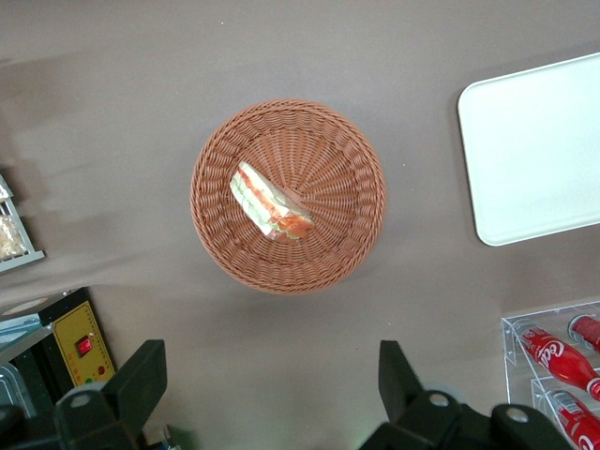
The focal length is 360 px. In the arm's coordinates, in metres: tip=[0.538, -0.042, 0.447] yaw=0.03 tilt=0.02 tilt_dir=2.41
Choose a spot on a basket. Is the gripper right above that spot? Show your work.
Basket: pixel (298, 142)
Where the gripper would land: (296, 228)
Offset right in the picture ≈ 0.003 m
Offset up in the picture ≈ 0.126 m
Picture right, in the arm's axes = (cos(yaw), sin(yaw)) = (cos(0.03), sin(0.03)) = (1.000, 0.030)
Picture up, in the arm's axes = (-sin(yaw), cos(yaw)) = (-0.030, 1.000)
Move = offset right × picture right + offset up × picture up = 0.003 × (1.000, 0.030) + 0.126 × (-0.030, 1.000) = (-0.001, 0.126) m
New position = tip + move = (0.538, -0.042) + (-0.001, 0.126) = (0.537, 0.084) m
Distance to move = √((-0.001)² + 0.126²) = 0.126 m
Lined up (within 0.02 m)? 0.126 ≥ 0.02, so no
